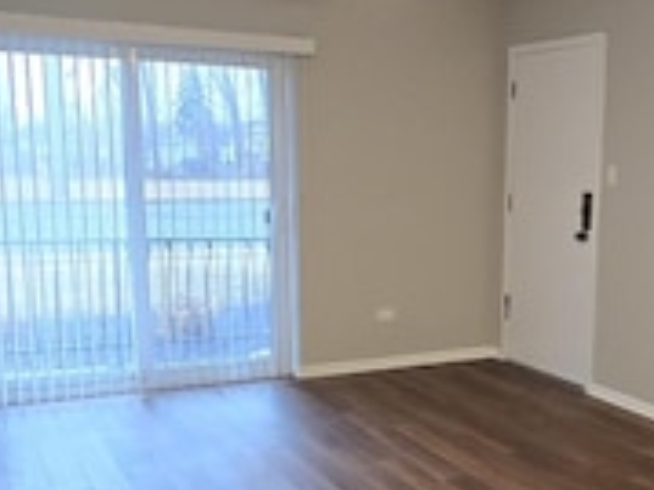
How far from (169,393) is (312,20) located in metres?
2.23

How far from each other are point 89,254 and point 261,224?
95 cm

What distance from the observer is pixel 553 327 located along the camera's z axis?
559 centimetres

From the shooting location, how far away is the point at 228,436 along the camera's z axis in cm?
458

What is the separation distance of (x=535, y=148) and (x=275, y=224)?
5.31 feet

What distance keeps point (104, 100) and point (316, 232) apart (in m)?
1.34

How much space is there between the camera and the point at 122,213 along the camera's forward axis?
5313mm

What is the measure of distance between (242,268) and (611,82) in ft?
7.67

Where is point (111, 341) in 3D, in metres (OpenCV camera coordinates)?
(-1.10, 0.54, 5.39)

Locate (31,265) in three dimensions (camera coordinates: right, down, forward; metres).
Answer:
(-1.44, 0.12, 5.19)

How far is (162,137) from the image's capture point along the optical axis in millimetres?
5378

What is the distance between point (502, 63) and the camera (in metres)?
6.01

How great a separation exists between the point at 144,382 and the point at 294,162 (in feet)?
4.87

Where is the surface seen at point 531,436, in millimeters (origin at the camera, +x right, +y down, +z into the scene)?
(1008, 931, 4428)

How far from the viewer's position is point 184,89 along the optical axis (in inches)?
213

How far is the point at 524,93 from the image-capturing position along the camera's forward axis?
228 inches

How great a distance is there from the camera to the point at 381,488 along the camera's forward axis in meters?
3.79

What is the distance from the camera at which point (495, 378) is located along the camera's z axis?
18.5ft
